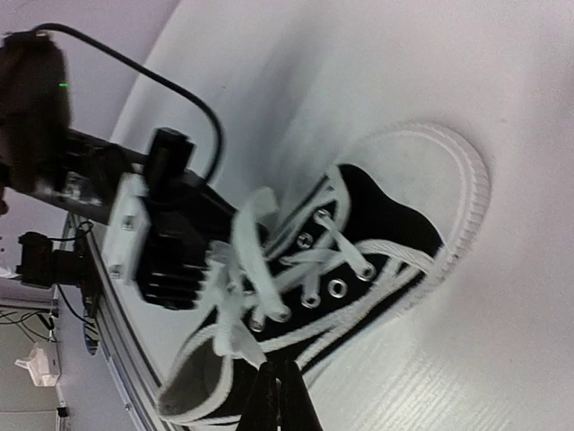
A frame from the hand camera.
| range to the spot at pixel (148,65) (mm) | 518 |
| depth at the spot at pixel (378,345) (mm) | 173 |
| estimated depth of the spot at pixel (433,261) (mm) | 130 |
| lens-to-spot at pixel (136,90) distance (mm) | 529 |
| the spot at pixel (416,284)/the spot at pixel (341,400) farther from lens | spot at pixel (341,400) |
